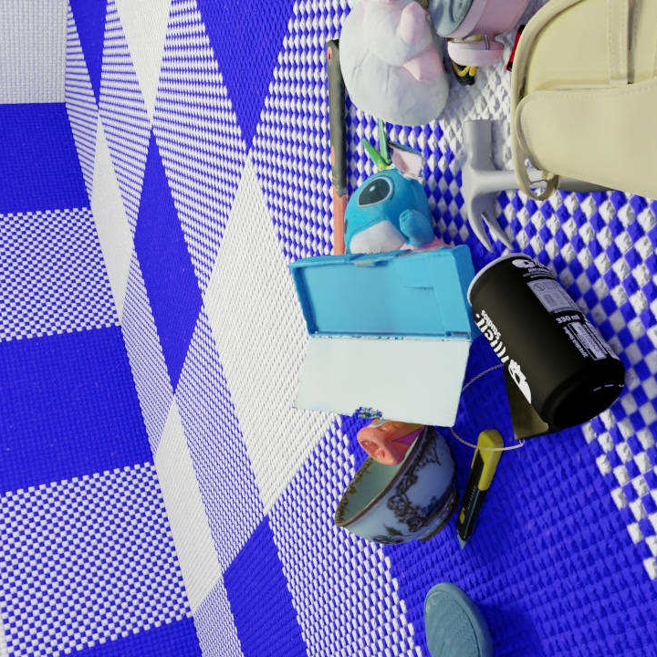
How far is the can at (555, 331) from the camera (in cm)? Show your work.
Edges: (484, 266), (599, 413)
Actual size parallel to the image plane ≈ 16.1 cm
Apparent size = √((599 − 484)² + (413 − 266)²) = 187 px
Focal length ≈ 840 px
Depth = focal length × actual size ÷ apparent size = 840 × 16.1 ÷ 187 = 72.3 cm
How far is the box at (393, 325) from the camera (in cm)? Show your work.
Edges: (290, 271), (474, 271)
Actual size parallel to the image plane ≈ 19.0 cm
Apparent size = 474 − 290 = 184 px
Depth = focal length × actual size ÷ apparent size = 840 × 19.0 ÷ 184 = 86.7 cm
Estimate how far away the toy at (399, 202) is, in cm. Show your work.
Edges: (383, 138), (383, 252)
Actual size parallel to the image plane ≈ 12.2 cm
Apparent size = 252 − 138 = 114 px
Depth = focal length × actual size ÷ apparent size = 840 × 12.2 ÷ 114 = 89.9 cm
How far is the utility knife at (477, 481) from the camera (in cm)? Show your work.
Edges: (494, 429), (462, 546)
Actual size parallel to the image plane ≈ 13.3 cm
Apparent size = √((494 − 462)² + (546 − 429)²) = 121 px
Depth = focal length × actual size ÷ apparent size = 840 × 13.3 ÷ 121 = 92.3 cm
